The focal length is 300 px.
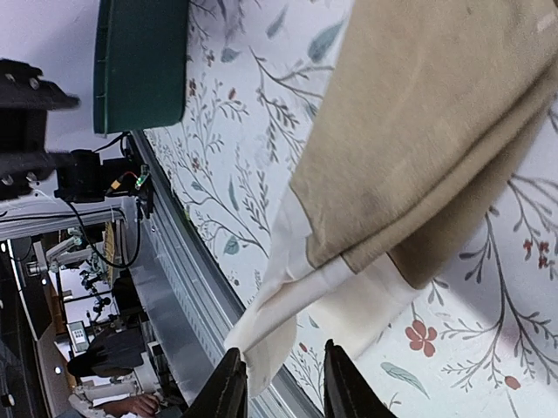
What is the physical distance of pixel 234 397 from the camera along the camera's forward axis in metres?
0.073

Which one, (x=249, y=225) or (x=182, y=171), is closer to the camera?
(x=249, y=225)

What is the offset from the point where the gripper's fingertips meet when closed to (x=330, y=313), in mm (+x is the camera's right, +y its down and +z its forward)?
(27, 9, 69)

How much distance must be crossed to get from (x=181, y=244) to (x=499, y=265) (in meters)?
0.345

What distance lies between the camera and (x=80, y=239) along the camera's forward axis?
3.741 feet

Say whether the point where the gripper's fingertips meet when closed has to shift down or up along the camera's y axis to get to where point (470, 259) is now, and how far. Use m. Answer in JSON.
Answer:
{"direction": "up", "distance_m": 0.032}

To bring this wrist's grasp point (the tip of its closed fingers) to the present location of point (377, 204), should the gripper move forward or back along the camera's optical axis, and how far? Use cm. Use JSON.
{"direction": "forward", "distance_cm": 1.9}

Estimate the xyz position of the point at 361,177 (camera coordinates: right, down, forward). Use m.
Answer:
(0.034, -0.013, 0.122)

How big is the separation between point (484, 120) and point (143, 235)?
1.928 feet

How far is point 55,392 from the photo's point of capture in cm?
298.6

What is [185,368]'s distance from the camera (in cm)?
50.5

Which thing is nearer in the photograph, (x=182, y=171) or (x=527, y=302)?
(x=527, y=302)

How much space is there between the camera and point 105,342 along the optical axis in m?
2.213

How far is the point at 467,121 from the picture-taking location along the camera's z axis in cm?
8.2

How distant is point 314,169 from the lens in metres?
0.145

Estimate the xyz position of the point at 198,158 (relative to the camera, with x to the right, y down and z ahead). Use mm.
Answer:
(-79, -47, 277)

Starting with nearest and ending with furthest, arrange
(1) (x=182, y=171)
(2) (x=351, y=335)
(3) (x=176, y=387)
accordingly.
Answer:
(2) (x=351, y=335) < (1) (x=182, y=171) < (3) (x=176, y=387)

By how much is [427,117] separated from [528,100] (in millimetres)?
38

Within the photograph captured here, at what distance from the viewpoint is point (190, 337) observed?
1.345 ft

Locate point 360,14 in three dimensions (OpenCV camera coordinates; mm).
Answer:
(36, -87, 111)

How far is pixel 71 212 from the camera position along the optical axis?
26.29 inches

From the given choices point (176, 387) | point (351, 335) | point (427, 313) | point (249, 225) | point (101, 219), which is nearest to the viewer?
point (427, 313)

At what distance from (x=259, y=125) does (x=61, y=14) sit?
1.869 feet

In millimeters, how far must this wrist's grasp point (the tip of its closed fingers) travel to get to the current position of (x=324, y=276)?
32

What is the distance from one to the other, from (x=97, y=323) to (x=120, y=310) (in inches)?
18.12

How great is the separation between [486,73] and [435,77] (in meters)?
0.020

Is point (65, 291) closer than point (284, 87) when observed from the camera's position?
No
